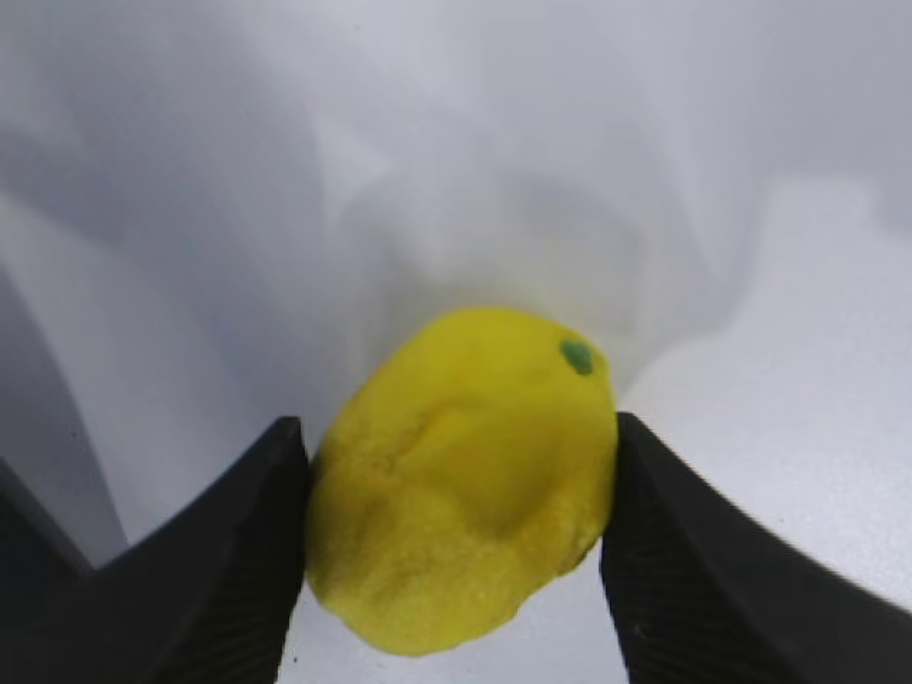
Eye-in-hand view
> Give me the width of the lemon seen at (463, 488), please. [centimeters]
5.7
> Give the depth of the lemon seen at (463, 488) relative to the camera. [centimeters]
10.1
